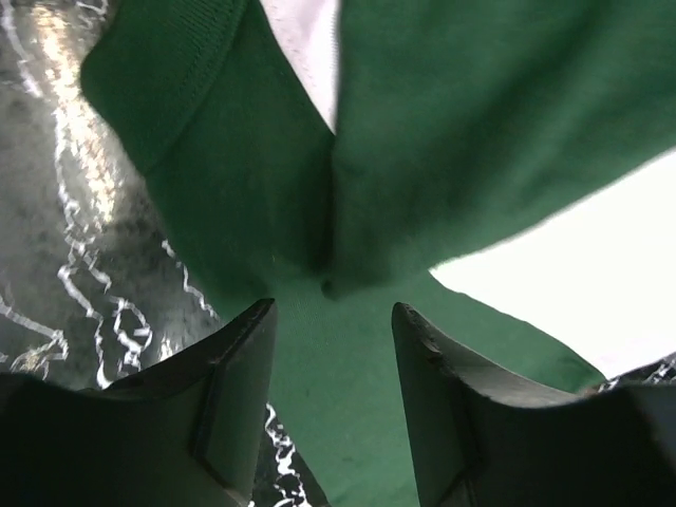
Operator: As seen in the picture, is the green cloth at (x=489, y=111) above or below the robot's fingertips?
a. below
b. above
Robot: b.
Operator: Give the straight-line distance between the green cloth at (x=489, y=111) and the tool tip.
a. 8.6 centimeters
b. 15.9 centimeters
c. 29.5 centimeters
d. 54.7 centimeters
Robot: a.
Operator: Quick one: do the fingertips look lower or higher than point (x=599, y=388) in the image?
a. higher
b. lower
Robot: a.
